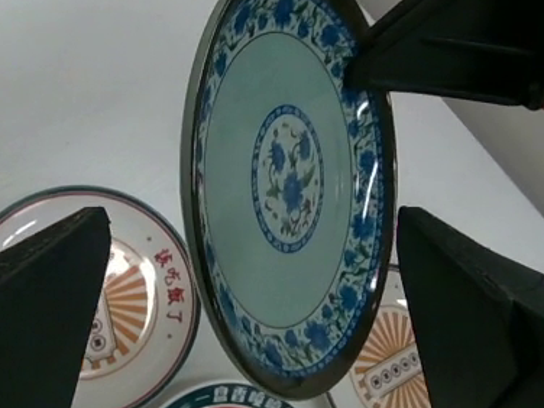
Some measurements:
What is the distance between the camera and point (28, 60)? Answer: 49.3 cm.
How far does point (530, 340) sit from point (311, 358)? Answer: 14.0 cm.
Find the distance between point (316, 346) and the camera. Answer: 21.0 cm.
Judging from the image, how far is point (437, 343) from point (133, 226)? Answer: 39.1 cm.
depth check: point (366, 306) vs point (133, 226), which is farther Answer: Point (133, 226).
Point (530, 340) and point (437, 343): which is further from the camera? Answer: Point (437, 343).
